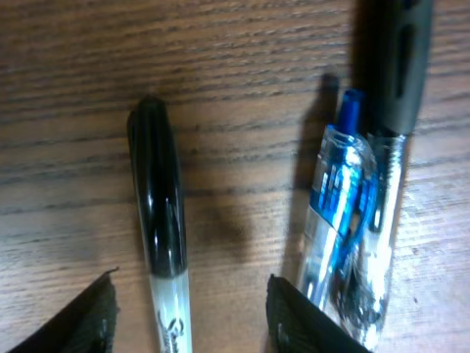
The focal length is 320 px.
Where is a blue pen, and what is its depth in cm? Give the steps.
Pixel: (343, 196)
Opposite edges: (311, 194), (372, 207)
Size in pixels = √((372 - 311)² + (207 - 194)²) = 62 px
Physical size ≈ 1.7 cm
Distance from the camera = focal length · physical size / size in pixels = 320 · 1.7 / 62 = 8.8 cm
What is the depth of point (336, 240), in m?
0.094
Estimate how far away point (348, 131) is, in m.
0.083
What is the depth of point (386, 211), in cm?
9.0
